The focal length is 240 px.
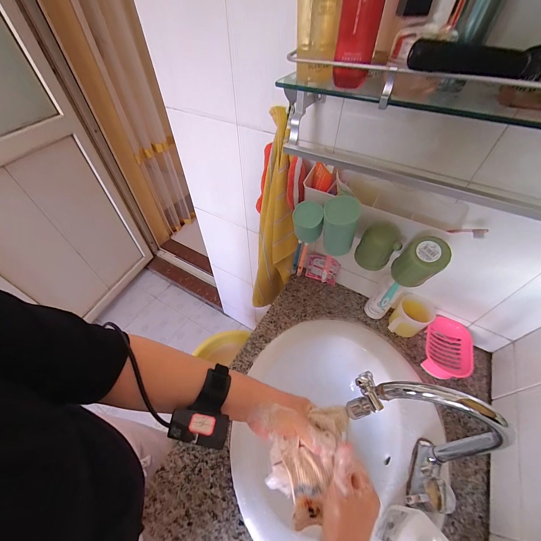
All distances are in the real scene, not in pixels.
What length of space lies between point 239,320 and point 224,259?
50.6cm

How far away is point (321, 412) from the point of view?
0.343 metres

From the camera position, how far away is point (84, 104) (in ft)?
3.613

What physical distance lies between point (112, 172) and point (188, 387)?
4.695ft

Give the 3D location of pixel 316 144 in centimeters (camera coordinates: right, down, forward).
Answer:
(9.9, -27.0, 51.8)

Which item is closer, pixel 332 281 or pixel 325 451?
pixel 325 451

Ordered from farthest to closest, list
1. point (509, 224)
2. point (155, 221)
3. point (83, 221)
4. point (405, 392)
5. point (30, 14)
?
point (155, 221) > point (83, 221) > point (30, 14) > point (509, 224) > point (405, 392)

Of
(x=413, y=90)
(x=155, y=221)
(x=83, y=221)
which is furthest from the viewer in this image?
(x=155, y=221)

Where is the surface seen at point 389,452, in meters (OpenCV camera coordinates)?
(0.259, 0.396, 0.528)

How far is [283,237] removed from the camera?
67.8 centimetres

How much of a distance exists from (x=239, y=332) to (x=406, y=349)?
0.658 m

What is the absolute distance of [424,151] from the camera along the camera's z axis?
0.469 m

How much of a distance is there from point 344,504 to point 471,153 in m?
0.541

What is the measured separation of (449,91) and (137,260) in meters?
1.808

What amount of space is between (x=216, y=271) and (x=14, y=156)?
1.033 m

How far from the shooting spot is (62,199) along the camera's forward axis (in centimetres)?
130.1

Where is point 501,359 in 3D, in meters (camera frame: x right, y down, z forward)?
(0.577, 0.222, 0.607)

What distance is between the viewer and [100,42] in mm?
1231

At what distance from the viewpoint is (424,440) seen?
51.1 centimetres

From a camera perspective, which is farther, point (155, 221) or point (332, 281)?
point (155, 221)

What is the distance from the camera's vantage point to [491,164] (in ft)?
1.289

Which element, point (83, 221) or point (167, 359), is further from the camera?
point (83, 221)

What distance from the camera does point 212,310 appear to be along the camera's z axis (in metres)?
1.582
